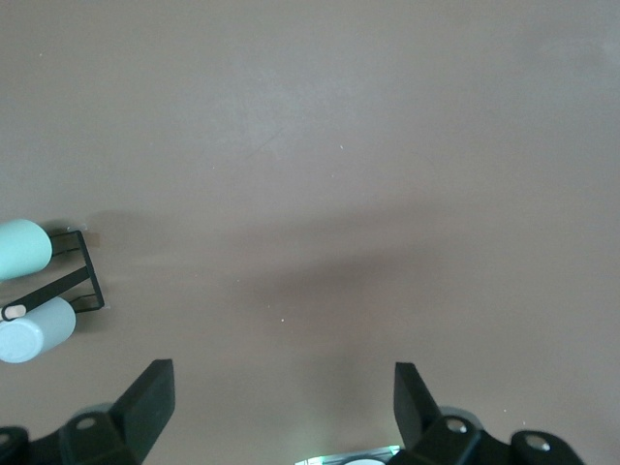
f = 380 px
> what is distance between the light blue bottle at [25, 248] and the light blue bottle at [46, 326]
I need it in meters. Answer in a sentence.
From the light blue bottle at [25, 248] to the light blue bottle at [46, 326] it is 0.103 meters.
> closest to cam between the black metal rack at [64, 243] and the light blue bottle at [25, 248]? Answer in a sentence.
Out of the black metal rack at [64, 243] and the light blue bottle at [25, 248], closest to the camera is the light blue bottle.
